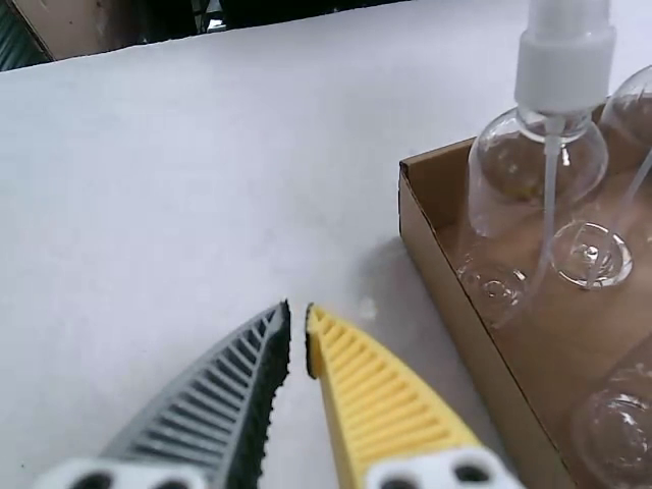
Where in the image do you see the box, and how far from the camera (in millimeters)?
[448,274], 179 millimeters

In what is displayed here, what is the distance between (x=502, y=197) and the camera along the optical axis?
0.151 m

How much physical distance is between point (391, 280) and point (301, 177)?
0.092 metres

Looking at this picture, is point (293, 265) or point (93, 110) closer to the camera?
point (293, 265)

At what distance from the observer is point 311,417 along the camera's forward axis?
0.192 metres

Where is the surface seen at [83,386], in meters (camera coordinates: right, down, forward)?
(-0.112, 0.065, 0.211)

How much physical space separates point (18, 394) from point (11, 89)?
0.291 m

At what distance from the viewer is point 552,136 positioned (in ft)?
0.442

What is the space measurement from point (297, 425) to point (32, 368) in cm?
13.3

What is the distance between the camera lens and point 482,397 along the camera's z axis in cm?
18.6

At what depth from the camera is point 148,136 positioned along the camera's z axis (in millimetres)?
322

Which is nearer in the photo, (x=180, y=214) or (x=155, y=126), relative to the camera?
(x=180, y=214)

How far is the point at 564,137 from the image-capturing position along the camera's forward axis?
135 mm

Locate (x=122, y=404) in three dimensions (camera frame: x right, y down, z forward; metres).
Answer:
(-0.090, 0.070, 0.204)

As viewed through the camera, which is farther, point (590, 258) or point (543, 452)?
point (590, 258)

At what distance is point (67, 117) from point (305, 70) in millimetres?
182

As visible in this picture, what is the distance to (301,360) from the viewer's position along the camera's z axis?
7.94 inches

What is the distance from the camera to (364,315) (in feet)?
0.715
